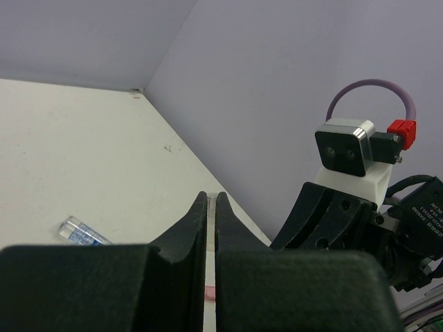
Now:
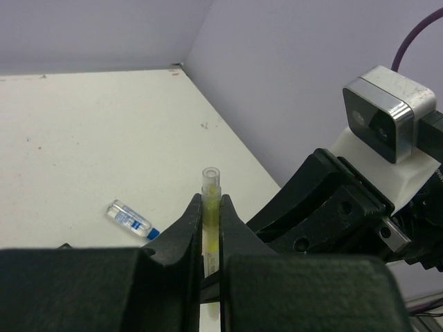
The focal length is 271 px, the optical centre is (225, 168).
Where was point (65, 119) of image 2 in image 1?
[9, 125]
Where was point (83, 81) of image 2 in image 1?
[34, 91]
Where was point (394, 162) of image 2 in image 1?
moved
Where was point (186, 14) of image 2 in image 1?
[152, 40]
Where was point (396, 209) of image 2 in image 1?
moved
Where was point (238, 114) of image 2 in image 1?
[201, 140]
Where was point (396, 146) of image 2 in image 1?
moved
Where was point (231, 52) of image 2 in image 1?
[195, 79]
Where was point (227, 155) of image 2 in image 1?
[192, 179]
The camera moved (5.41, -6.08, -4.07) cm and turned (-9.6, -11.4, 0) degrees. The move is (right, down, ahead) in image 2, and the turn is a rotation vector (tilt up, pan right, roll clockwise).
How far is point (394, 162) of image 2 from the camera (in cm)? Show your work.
In image 1: it moved, so can't triangulate
Depth by eye ~ 14.5 cm
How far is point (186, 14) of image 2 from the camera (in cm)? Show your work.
In image 1: (152, 40)
Lens distortion: small
Corrected for the turn = (152, 40) rotated by (9.6, 11.4, 0) degrees = (203, -15)
Disparity in y = -15 - 14 = -29 px
Pixels from centre = -15 - 168 = -183 px
Depth = (focal length * move down - pixels from centre * move ahead) / disparity = (271 * (-6.08) - (-183) * (-4.07)) / (-29) = (-1647.68 - 744.81) / (-29) = -2392.49 / (-29) = 82.5 cm
